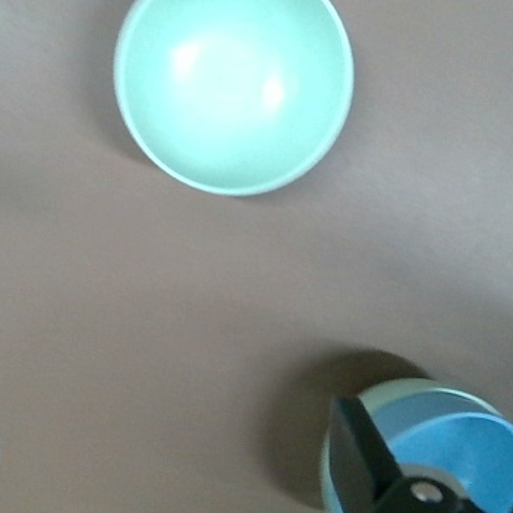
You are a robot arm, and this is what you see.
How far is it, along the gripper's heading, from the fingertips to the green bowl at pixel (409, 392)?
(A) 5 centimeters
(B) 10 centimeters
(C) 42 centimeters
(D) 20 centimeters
(D) 20 centimeters

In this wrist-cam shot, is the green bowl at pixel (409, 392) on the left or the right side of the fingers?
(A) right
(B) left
(A) right

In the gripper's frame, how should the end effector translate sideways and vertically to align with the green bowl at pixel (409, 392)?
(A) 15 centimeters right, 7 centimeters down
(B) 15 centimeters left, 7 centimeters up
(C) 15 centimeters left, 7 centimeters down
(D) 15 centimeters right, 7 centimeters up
(A) 15 centimeters right, 7 centimeters down

